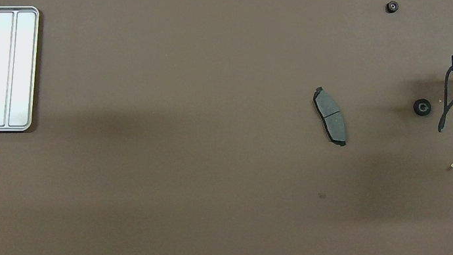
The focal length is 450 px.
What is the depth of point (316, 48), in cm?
88.7
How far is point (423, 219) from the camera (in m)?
0.85
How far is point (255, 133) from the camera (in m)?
0.86
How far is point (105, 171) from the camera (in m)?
0.85
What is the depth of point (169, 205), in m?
0.85
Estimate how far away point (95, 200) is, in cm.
84.7
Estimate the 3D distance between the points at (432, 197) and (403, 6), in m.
0.37
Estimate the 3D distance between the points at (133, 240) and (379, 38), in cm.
60.9
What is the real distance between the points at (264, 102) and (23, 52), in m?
0.48
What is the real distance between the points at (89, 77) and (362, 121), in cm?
53.5
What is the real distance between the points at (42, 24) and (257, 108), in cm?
45.4
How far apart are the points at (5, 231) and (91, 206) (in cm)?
15.6
